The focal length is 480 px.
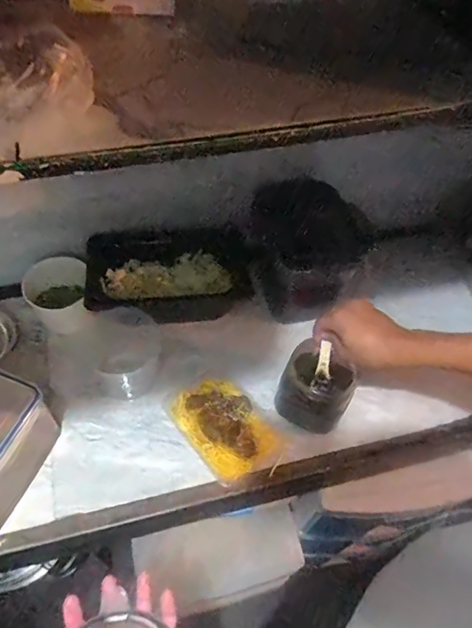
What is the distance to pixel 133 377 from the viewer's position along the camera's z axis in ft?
2.477

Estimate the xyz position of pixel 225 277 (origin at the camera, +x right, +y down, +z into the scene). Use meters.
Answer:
(-0.020, -0.065, 0.858)

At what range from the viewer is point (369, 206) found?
0.823 metres

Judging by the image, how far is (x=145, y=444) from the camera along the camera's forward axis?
0.704 m

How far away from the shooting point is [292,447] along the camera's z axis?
0.708 metres

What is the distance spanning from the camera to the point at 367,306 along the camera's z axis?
620 millimetres

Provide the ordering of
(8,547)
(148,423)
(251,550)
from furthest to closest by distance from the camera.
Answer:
(251,550)
(148,423)
(8,547)

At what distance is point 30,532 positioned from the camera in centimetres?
61.9

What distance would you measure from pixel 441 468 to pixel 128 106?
73.7 centimetres

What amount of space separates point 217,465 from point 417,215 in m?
0.528

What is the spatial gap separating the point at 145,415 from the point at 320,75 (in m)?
0.515

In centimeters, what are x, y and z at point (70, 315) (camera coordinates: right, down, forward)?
(-27.6, 0.3, 79.9)

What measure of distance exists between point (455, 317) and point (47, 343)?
73.0cm

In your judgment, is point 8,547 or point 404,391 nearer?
point 8,547

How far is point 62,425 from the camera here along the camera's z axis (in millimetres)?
718

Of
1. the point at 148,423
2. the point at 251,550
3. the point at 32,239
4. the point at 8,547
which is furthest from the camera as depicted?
the point at 251,550

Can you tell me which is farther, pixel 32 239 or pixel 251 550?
pixel 251 550

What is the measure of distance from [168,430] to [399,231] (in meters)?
0.521

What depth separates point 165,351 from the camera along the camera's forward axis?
77.7cm

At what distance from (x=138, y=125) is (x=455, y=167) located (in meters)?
0.513

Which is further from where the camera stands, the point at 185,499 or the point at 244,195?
the point at 244,195

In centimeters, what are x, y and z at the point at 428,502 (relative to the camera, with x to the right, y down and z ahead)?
(33.0, 32.3, 82.3)

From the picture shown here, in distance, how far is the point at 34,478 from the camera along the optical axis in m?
0.665
